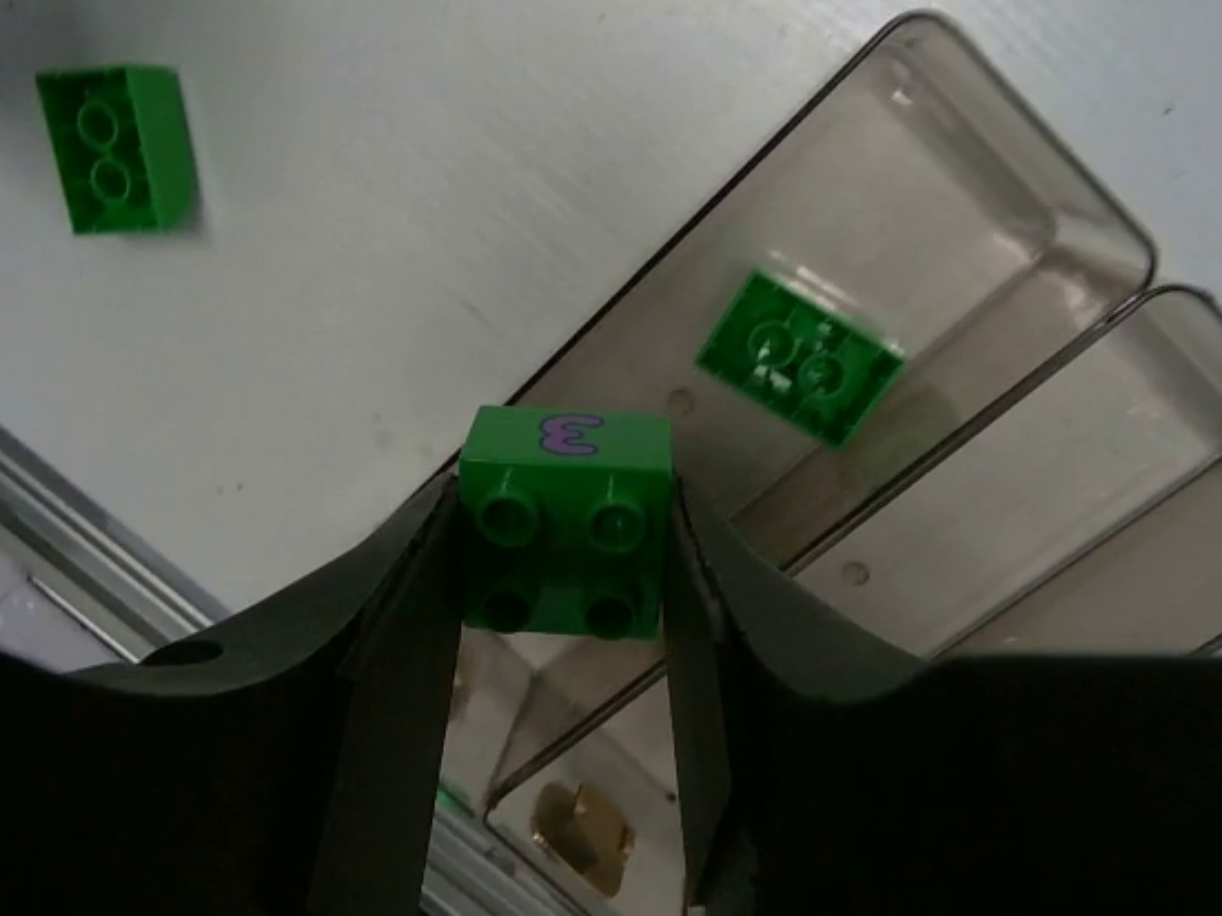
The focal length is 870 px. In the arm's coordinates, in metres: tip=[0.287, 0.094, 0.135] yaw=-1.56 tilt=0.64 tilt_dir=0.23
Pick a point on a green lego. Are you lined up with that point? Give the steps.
Green lego: at (566, 489)
Where the gripper would land if lowered vertically: (567, 493)
Offset right in the picture ~ 0.005 m
Offset up in the picture ~ 0.011 m
Picture right, in the arm's axes = (cos(yaw), sin(yaw)) = (cos(-1.56), sin(-1.56)) = (0.011, -1.000)
Picture up, in the arm's axes = (-sin(yaw), cos(yaw)) = (1.000, 0.011)
Move = offset right * picture right + offset up * picture up = 0.005 * (0.011, -1.000) + 0.011 * (1.000, 0.011) = (0.011, -0.005) m
New position = tip + move = (0.287, 0.094) + (0.011, -0.005) = (0.298, 0.089) m
Distance to move = sqrt(0.011**2 + (-0.005)**2) = 0.012 m
Lined up (within 0.02 m)? 0.012 < 0.02, so yes
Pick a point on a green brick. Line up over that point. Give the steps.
Green brick: at (808, 362)
Where the gripper would land if lowered vertically: (567, 493)
Offset right in the picture ~ 0.047 m
Offset up in the picture ~ 0.003 m
Picture right, in the arm's axes = (cos(yaw), sin(yaw)) = (cos(-1.56), sin(-1.56)) = (0.011, -1.000)
Picture up, in the arm's axes = (-sin(yaw), cos(yaw)) = (1.000, 0.011)
Move = offset right * picture right + offset up * picture up = 0.047 * (0.011, -1.000) + 0.003 * (1.000, 0.011) = (0.004, -0.047) m
New position = tip + move = (0.287, 0.094) + (0.004, -0.047) = (0.291, 0.047) m
Distance to move = sqrt(0.004**2 + (-0.047)**2) = 0.047 m
Lined up already (within 0.02 m)? 0.047 >= 0.02, so no
